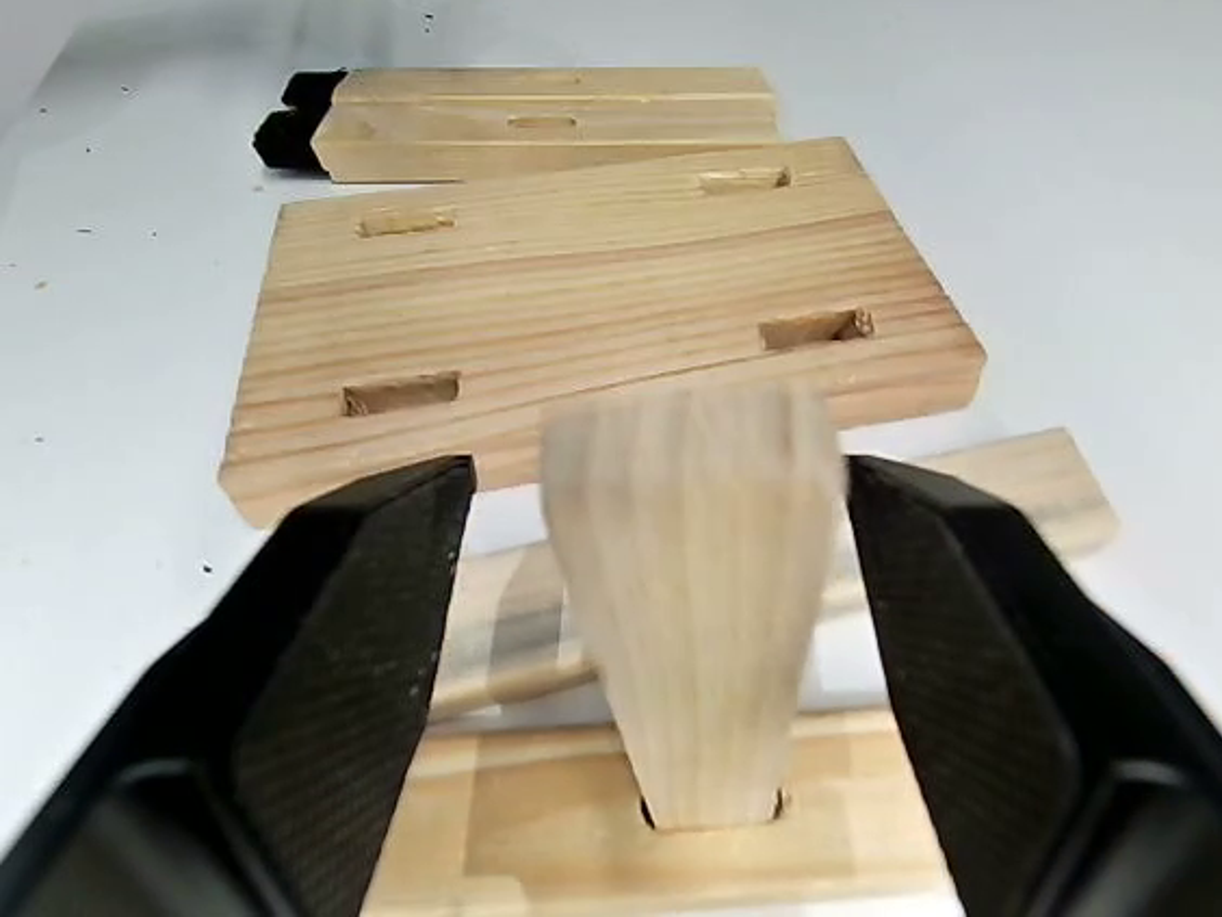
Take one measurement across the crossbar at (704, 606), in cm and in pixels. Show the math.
True span ≈ 3.4 cm
Edge pixels: (570, 609), (820, 604)
Apparent span = √((820 − 570)² + (609 − 604)²) = 250 px
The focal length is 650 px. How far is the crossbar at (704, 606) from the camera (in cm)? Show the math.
Distance from the camera = focal length × true span / apparent span = 650 × 3.4 / 250 = 8.8 cm
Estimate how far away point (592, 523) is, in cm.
8.0
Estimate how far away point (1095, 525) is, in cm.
17.9
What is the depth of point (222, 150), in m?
0.316
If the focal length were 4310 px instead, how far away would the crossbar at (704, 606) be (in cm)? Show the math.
Distance from the camera = focal length × true span / apparent span = 4310 × 3.4 / 250 = 58.6 cm
